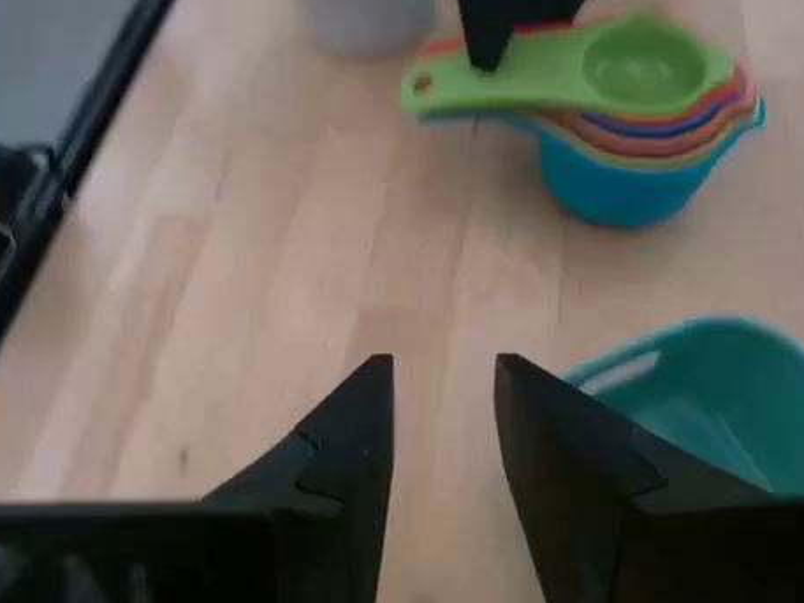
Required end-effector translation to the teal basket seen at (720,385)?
0.112 m to the right, then 0.056 m down, then 0.095 m forward
